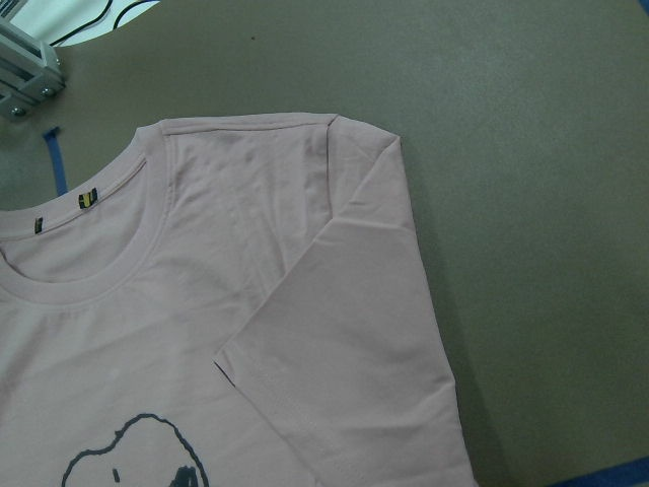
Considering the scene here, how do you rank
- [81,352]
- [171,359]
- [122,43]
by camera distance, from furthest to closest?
[122,43]
[81,352]
[171,359]

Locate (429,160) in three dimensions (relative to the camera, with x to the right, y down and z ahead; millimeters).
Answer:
(61, -48, 276)

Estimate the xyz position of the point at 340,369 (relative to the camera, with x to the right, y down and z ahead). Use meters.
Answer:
(0.008, 0.072, 0.265)

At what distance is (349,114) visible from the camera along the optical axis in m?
0.30

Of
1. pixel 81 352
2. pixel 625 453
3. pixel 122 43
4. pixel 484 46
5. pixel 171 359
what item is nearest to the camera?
pixel 625 453

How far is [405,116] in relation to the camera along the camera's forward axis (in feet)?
0.94

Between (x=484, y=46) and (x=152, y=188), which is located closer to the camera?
(x=484, y=46)

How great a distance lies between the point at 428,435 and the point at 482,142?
0.16 metres

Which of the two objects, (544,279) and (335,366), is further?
(335,366)

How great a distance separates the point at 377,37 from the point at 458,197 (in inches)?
4.77

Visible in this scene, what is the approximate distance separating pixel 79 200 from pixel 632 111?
1.200 feet

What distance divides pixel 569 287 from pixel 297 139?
0.18m

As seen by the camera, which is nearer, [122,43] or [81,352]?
[81,352]

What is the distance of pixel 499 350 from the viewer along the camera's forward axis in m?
0.24

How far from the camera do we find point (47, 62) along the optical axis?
14.23 inches

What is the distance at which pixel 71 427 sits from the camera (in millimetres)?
320

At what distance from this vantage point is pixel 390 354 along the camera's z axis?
25.7 cm

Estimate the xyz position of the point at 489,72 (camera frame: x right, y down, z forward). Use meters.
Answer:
(0.096, -0.099, 0.275)

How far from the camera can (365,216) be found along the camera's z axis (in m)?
0.28

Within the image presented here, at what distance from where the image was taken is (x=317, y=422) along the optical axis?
26.4 centimetres

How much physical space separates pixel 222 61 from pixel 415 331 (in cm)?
23.4

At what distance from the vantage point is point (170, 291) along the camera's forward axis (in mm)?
315

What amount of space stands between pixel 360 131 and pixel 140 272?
179 millimetres
